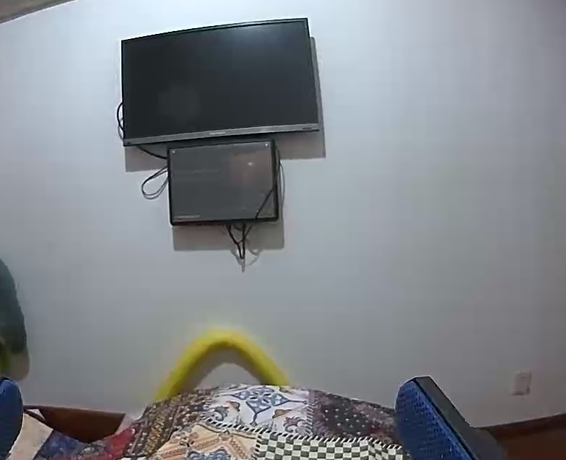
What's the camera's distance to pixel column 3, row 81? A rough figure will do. 1.7 meters
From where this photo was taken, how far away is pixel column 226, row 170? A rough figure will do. 1.6 meters
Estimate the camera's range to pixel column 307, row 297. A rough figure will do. 1.6 meters
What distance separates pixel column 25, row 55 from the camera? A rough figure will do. 1.7 meters
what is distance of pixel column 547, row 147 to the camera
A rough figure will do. 1.6 meters
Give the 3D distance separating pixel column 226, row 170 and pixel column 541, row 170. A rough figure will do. 1.3 meters
